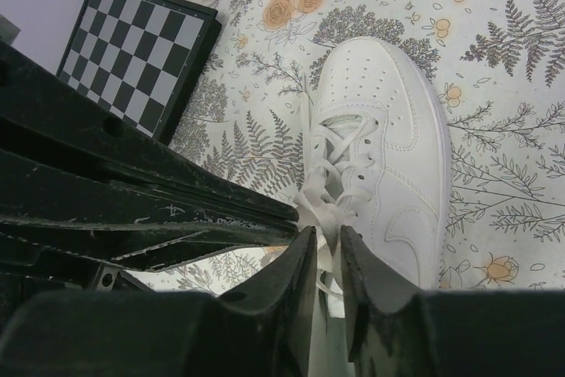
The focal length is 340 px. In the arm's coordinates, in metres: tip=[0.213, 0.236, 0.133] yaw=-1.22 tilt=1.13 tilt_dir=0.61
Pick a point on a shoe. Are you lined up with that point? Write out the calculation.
Shoe: pixel (376, 188)
Where the gripper would land if it went straight down: (332, 234)
Error right in the image ~ 0.003 m
Error up in the image ~ 0.029 m
Image right, in the arm's axes = (cos(yaw), sin(yaw)) = (cos(-1.22), sin(-1.22)) = (0.344, -0.939)
Image up, in the arm's axes = (-sin(yaw), cos(yaw)) = (0.939, 0.344)
Move = error right * image right + error up * image up = 0.003 * (0.344, -0.939) + 0.029 * (0.939, 0.344) = (0.028, 0.007) m
Target = tip + move = (0.213, 0.236) + (0.028, 0.007) = (0.241, 0.243) m
Length of the move = sqrt(0.028**2 + 0.007**2) = 0.029 m
Lined up (within 0.02 m)? 0.029 >= 0.02, so no
